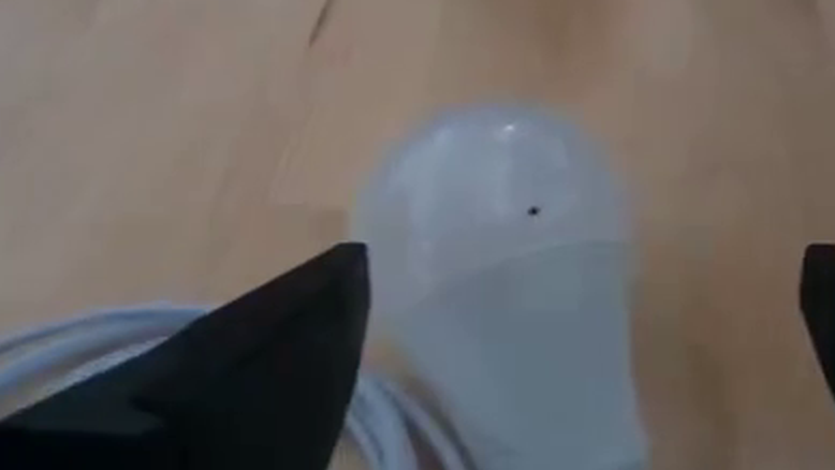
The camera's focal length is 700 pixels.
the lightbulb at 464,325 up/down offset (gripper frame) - down by 2.5 centimeters
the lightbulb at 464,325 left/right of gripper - left
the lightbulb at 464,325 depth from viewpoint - 13.9 centimeters
